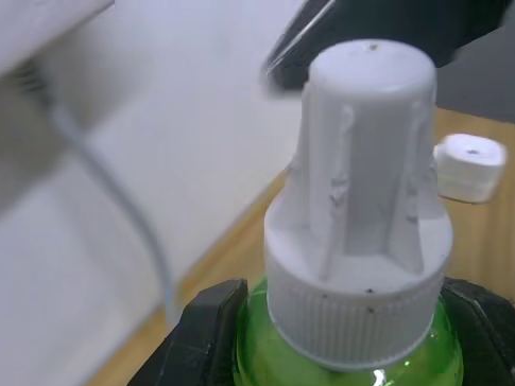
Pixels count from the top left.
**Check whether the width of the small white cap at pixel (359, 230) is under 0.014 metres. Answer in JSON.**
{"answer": false}

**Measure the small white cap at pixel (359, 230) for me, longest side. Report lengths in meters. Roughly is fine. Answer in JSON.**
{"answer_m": 0.05}

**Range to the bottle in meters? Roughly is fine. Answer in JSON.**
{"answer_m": 0.06}

